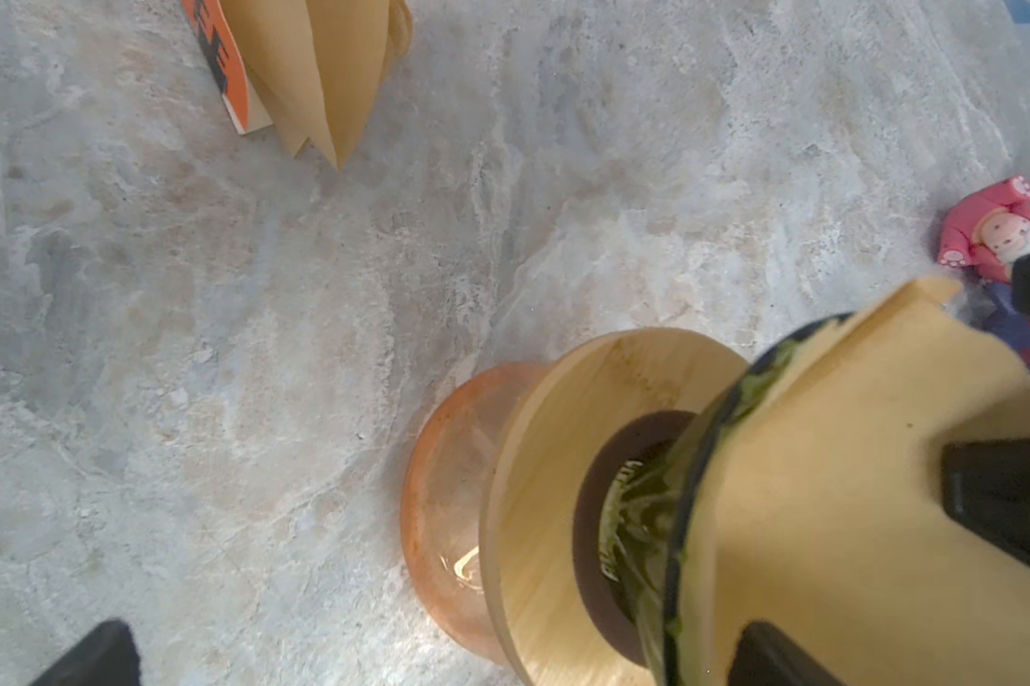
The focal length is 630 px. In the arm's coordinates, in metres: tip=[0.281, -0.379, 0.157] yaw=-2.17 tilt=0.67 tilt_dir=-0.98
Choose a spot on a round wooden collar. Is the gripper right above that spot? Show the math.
Round wooden collar: pixel (550, 496)
Where the gripper would land: (323, 502)
Error right in the image ≈ 0.041 m
Error up in the image ≈ 0.014 m
Image right, in the arm's axes = (cos(yaw), sin(yaw)) = (cos(-2.17), sin(-2.17)) = (-0.564, -0.826)
Image up, in the arm's axes = (-sin(yaw), cos(yaw)) = (0.826, -0.564)
Move = error right × image right + error up × image up = 0.041 × (-0.564, -0.826) + 0.014 × (0.826, -0.564) = (-0.012, -0.042) m
Target = tip + move = (0.281, -0.379) + (-0.012, -0.042) = (0.269, -0.421) m
Length of the move = √((-0.012)² + (-0.042)²) = 0.044 m
Lined up (within 0.02 m)? 0.044 ≥ 0.02, so no
